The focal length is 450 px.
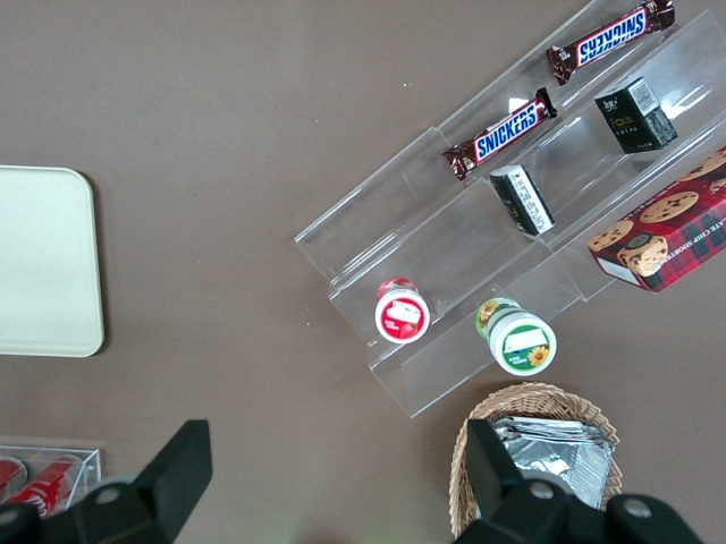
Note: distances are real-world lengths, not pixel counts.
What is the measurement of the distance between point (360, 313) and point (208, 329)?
221 millimetres

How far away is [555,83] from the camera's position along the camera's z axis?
1.815 feet

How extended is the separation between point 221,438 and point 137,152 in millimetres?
409

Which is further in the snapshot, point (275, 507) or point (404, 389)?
point (275, 507)

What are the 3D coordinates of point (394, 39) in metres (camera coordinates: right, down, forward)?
(0.029, -0.279, 0.548)

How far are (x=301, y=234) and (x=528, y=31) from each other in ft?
1.23

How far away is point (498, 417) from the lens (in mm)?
604

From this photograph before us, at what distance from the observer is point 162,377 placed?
638 millimetres

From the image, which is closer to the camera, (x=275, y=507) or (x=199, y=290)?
(x=199, y=290)

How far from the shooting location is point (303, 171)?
0.58 m

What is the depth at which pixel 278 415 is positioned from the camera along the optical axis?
2.121 feet

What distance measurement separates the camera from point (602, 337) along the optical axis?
0.63 metres

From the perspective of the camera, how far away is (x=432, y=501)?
26.41 inches

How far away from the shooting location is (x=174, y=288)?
611 mm

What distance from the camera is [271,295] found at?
612mm

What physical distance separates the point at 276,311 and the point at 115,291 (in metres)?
0.22

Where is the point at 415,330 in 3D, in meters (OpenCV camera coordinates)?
(0.041, 0.056, 0.409)

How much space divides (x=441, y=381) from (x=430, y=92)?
0.36 m

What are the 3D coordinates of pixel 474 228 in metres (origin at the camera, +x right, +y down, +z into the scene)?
(0.139, -0.054, 0.598)

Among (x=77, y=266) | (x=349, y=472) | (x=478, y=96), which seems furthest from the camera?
(x=349, y=472)

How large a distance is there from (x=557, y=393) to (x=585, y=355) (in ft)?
0.24

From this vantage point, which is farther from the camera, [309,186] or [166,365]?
[166,365]

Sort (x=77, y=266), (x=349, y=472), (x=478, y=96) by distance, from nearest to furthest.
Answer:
(x=478, y=96), (x=77, y=266), (x=349, y=472)
